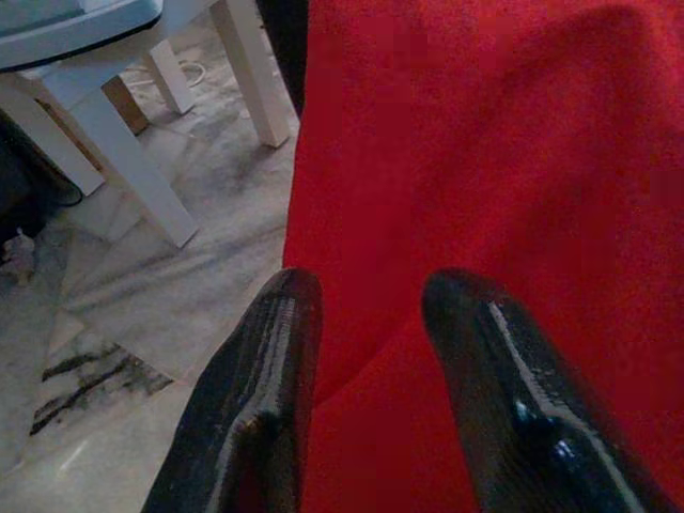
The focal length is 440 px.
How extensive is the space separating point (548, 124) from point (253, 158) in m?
0.732

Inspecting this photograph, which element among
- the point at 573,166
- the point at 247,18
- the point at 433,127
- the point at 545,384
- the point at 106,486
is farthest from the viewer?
the point at 247,18

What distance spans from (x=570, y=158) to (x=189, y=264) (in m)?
0.660

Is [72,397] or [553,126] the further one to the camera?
[72,397]

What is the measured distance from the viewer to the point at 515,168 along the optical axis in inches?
7.17

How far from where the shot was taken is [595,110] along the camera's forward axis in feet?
0.536

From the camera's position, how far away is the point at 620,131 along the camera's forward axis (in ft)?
0.528

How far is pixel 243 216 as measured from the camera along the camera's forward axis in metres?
0.770

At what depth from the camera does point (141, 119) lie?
3.089 feet

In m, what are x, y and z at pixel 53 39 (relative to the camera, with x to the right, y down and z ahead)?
(-0.296, -0.221, 0.441)

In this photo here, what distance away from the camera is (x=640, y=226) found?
0.534ft

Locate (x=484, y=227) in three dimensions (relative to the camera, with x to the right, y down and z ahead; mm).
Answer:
(63, -13, 194)

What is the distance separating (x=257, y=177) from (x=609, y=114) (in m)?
0.712

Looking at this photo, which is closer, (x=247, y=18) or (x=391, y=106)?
(x=391, y=106)

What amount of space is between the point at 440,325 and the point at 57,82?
55.9 centimetres

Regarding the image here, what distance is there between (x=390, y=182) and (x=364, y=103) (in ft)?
0.143

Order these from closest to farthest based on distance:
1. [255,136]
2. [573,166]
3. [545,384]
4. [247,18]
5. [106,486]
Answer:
1. [545,384]
2. [573,166]
3. [106,486]
4. [247,18]
5. [255,136]

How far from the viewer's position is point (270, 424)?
5.8 centimetres

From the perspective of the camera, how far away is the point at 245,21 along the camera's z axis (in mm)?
671

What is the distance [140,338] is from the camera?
665 mm

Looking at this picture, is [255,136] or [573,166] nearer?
[573,166]

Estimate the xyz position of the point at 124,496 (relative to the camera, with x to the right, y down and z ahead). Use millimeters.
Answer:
(-272, 301, 536)

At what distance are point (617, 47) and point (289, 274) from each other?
155 millimetres
